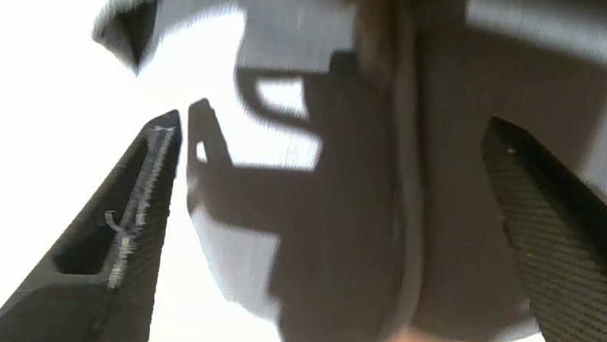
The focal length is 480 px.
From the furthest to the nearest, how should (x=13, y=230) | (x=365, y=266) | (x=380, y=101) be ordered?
(x=13, y=230), (x=365, y=266), (x=380, y=101)

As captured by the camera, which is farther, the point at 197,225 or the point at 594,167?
the point at 197,225

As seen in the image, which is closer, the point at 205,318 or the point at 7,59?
the point at 7,59

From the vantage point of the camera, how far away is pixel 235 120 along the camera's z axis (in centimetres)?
14.1

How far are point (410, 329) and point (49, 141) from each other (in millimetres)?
146

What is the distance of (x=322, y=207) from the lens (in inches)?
5.96

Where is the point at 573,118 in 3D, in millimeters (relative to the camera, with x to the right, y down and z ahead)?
(75, -15, 133)

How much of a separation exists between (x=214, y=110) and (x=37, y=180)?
0.089 m

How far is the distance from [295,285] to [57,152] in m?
0.100

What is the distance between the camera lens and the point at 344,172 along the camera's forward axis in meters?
0.144

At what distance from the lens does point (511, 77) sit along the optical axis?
0.131 m

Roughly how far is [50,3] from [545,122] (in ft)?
0.511

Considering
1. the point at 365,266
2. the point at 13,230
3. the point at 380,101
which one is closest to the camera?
the point at 380,101

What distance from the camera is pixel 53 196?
186 mm

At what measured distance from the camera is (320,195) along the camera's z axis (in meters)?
0.149

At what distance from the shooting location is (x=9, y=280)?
0.677 feet

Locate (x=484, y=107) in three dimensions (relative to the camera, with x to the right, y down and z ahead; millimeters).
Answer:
(51, -18, 135)

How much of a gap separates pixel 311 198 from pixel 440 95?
0.160 feet

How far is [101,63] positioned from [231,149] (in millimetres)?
57

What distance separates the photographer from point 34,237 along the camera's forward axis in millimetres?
195

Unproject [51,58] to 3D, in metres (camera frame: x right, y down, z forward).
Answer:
(-0.085, -0.038, 0.162)

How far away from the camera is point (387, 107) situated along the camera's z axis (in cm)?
13.6

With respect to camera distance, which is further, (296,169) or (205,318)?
(205,318)
